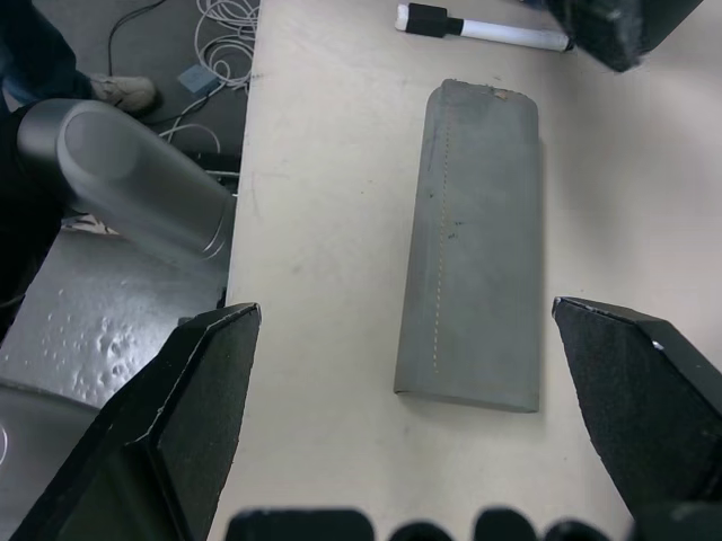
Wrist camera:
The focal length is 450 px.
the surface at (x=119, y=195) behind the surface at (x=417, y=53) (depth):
3.7 in.
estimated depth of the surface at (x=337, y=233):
8.6 in.
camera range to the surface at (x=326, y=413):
7.6 in.
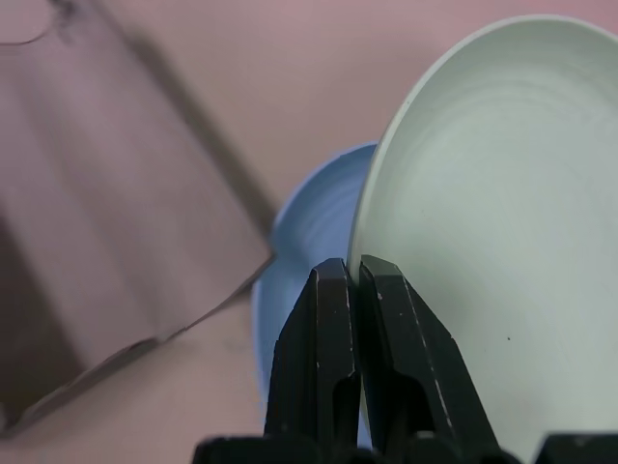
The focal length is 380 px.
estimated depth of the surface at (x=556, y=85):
5.6 in.
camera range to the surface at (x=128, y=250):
6.2 in.
